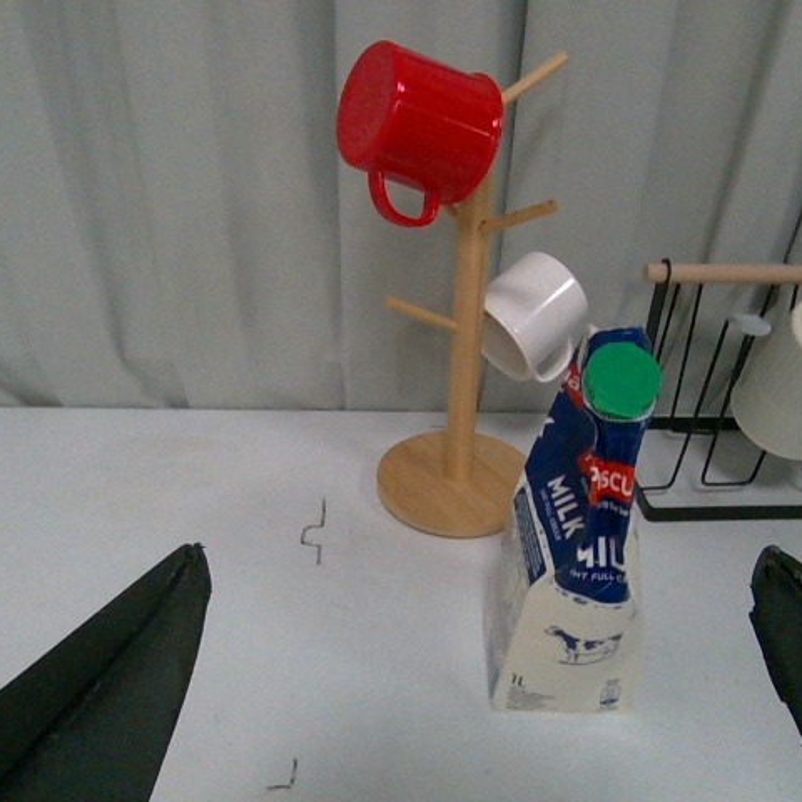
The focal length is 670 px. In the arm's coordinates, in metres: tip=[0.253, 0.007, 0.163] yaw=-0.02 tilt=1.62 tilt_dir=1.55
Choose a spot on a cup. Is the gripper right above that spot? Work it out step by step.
Cup: at (535, 301)
Where the gripper would land: below the image
Gap right in the image: about 0.083 m
Gap up in the image: about 0.360 m
Image right, in the arm's axes = (cos(yaw), sin(yaw)) = (cos(-0.02), sin(-0.02)) = (1.000, -0.020)
Image up, in the arm's axes = (-sin(yaw), cos(yaw)) = (0.020, 1.000)
Move = gap right * image right + gap up * image up = 0.083 * (1.000, -0.020) + 0.360 * (0.020, 1.000) = (0.090, 0.358) m
Goal = tip + move = (0.253, 0.007) + (0.090, 0.358) = (0.343, 0.365) m
Length of the move = sqrt(0.090^2 + 0.358^2) = 0.369 m
Lined up (within 0.02 m)? 0.369 >= 0.02, so no
